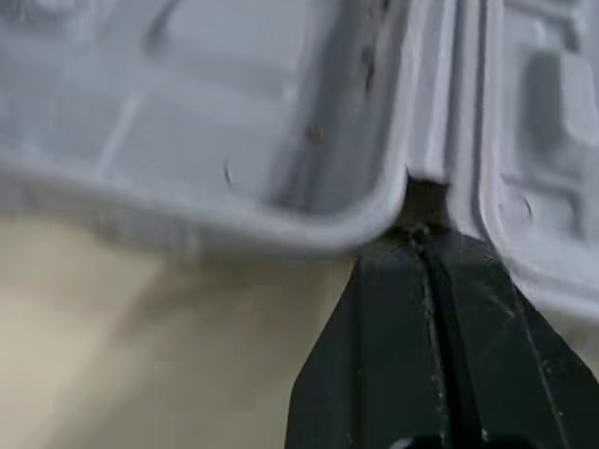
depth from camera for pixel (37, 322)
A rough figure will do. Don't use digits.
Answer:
nine centimetres
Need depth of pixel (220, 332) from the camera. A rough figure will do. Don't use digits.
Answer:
nine centimetres
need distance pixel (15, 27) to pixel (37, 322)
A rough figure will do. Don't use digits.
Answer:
five centimetres
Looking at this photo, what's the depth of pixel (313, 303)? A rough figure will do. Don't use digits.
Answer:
ten centimetres
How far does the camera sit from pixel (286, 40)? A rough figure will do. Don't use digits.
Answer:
twelve centimetres
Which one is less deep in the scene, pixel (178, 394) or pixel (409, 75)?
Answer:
pixel (178, 394)
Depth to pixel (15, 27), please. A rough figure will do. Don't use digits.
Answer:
eleven centimetres
